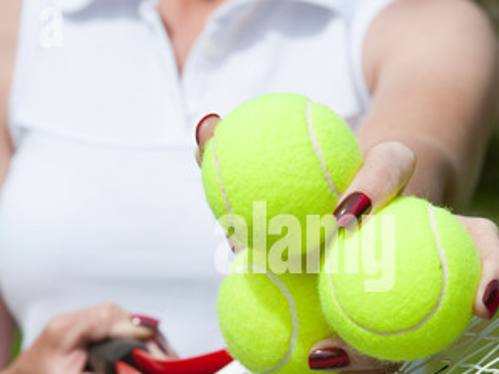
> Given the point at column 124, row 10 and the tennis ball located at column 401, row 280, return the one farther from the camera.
point at column 124, row 10
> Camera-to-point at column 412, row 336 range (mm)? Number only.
615
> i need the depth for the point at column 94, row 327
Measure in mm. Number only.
757
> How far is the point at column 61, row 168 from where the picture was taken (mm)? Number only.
809
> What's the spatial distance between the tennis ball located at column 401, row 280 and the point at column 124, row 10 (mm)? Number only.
308
